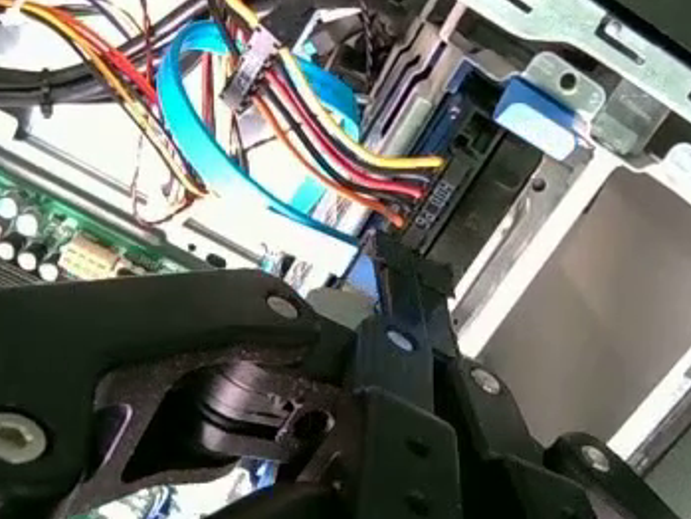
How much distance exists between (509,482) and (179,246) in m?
0.255

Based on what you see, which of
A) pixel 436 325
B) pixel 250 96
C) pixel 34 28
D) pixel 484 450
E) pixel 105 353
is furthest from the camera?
pixel 34 28

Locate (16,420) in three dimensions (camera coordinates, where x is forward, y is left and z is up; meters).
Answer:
(0.070, 0.030, -0.015)

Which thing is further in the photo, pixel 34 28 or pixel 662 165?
pixel 34 28

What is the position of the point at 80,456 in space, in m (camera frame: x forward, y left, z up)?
(0.069, 0.024, -0.018)

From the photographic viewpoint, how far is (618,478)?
11.6cm

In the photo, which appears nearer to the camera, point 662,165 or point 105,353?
point 105,353

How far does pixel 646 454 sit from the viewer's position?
0.580 ft

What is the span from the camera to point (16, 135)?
1.039 feet

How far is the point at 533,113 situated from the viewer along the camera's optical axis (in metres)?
0.159

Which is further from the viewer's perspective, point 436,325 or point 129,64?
point 129,64

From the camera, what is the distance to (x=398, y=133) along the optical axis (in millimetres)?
176

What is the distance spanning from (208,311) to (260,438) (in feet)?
0.073

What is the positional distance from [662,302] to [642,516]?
12.9cm

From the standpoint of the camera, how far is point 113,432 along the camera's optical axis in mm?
92

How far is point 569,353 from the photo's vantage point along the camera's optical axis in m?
0.268

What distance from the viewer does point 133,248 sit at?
0.326 metres

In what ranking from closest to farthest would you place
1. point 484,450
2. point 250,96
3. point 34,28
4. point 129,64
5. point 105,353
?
point 105,353
point 484,450
point 250,96
point 129,64
point 34,28

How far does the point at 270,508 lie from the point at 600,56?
108mm

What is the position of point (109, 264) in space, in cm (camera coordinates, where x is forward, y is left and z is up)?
(32.2, 9.6, -0.2)

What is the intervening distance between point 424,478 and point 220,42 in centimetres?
13.9

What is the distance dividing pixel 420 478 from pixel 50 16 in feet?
0.680

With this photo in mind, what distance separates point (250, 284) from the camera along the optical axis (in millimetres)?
114
